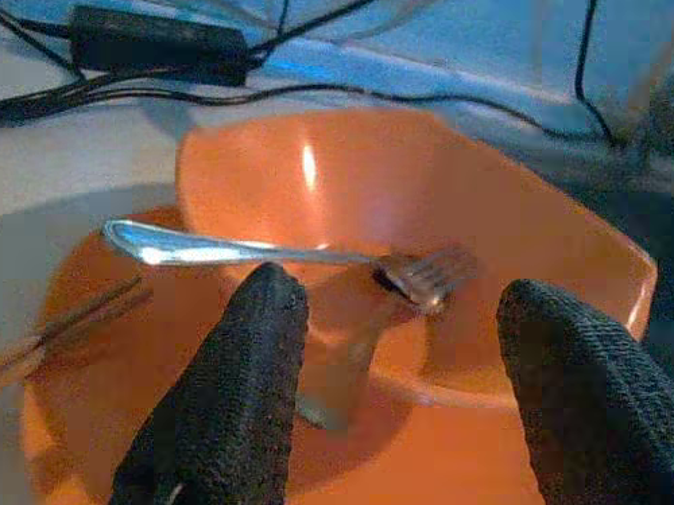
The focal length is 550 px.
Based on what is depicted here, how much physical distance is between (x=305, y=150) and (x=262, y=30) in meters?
0.242

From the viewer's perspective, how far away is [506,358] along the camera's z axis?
0.101m

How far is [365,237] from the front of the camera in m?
0.297

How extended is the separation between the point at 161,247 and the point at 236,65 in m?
0.330

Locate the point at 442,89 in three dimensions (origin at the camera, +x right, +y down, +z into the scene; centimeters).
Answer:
(10.3, -15.8, 52.7)

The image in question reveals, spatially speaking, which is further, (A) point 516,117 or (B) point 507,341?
(A) point 516,117

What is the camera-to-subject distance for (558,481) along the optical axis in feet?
0.244

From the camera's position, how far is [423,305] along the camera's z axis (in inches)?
10.26

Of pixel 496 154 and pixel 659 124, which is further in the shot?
pixel 659 124

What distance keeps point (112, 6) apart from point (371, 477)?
0.427 m

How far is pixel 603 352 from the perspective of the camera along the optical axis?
0.236ft

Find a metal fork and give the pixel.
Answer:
[282,256]

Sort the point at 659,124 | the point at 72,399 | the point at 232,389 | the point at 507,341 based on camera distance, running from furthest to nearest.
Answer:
the point at 659,124
the point at 72,399
the point at 507,341
the point at 232,389

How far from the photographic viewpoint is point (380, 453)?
0.204m

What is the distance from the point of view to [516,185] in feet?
0.958

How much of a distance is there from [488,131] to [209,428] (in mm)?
505

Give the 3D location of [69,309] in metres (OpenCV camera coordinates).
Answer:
(-0.099, 0.021, 0.201)

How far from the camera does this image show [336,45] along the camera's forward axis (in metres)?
0.497
